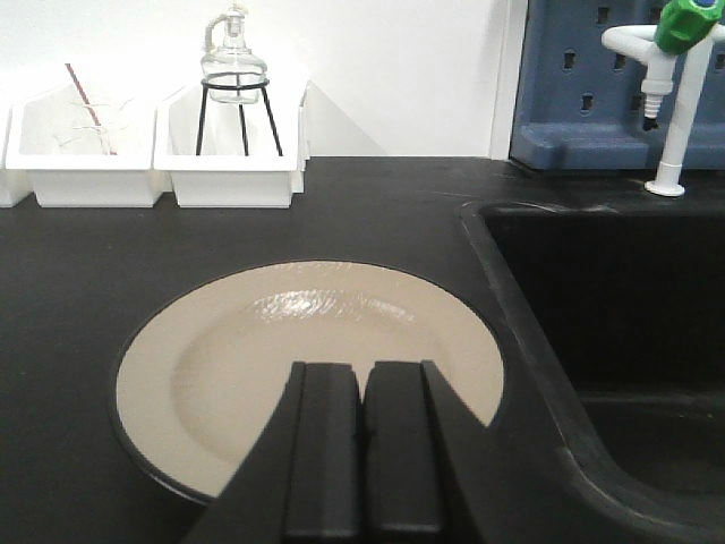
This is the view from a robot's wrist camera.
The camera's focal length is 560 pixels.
Does the recessed black sink at (613, 306) fall at a range of less than 500 mm from the camera? Return a boolean.

False

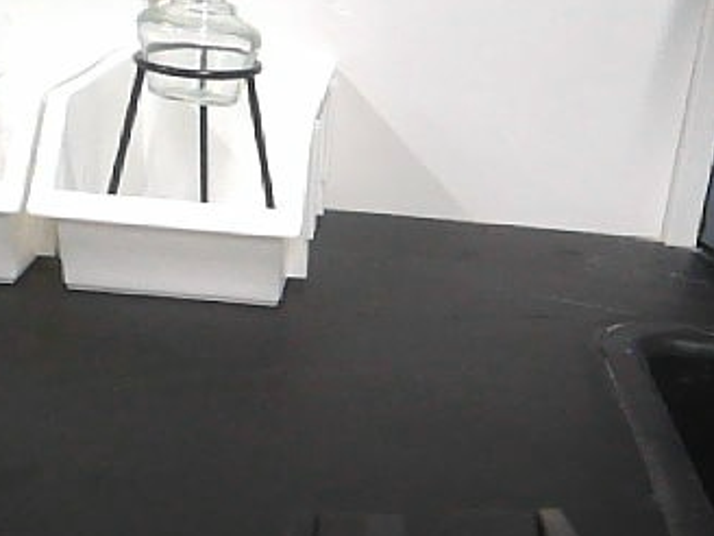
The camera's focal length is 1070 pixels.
Does point (506, 371) fall at a range of less than 1000 mm from the camera? Return a boolean.

True

